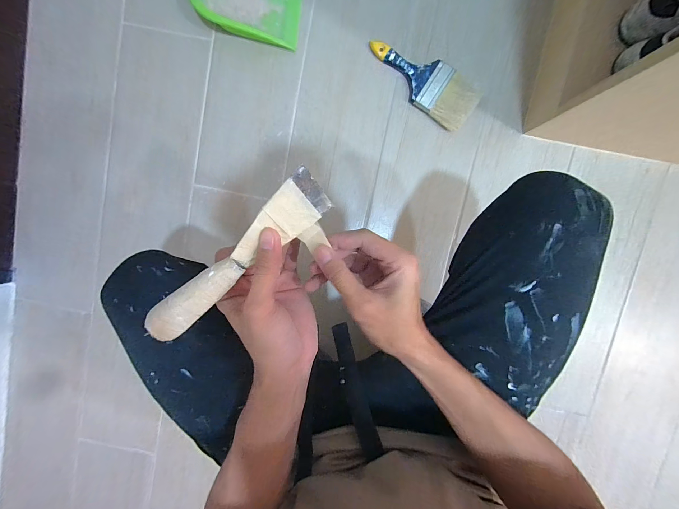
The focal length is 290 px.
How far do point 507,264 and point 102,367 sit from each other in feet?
3.208

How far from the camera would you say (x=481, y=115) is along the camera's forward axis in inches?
24.43

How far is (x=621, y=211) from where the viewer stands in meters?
0.626

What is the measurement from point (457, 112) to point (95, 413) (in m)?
1.163

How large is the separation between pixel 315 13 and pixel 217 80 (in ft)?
0.844

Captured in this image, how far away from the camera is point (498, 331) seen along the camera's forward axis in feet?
1.046

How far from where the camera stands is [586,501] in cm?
26.5

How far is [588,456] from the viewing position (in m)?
0.692

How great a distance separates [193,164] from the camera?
0.663m

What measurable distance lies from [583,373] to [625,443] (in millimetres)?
202

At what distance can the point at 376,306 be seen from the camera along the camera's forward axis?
9.47 inches

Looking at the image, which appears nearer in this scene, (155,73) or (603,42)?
(603,42)

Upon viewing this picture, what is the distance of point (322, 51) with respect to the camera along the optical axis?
0.619 meters

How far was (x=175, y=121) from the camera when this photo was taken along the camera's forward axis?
2.140 ft

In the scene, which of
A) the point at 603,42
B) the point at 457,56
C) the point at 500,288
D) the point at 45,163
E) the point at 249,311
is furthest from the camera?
the point at 45,163

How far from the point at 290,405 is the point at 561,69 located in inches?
28.22

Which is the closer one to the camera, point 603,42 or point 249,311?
point 249,311

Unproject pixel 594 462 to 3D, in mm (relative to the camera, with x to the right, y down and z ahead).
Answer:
(612, 500, 689)

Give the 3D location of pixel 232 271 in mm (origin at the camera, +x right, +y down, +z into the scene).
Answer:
(-82, 13, 220)

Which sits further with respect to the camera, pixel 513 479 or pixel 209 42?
pixel 209 42

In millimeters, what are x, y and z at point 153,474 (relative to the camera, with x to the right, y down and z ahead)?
(-512, 606, 787)

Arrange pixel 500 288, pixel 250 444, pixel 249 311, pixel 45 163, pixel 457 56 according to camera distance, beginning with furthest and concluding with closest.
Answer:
pixel 45 163
pixel 457 56
pixel 500 288
pixel 250 444
pixel 249 311

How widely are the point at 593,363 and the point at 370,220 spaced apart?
63.1 centimetres
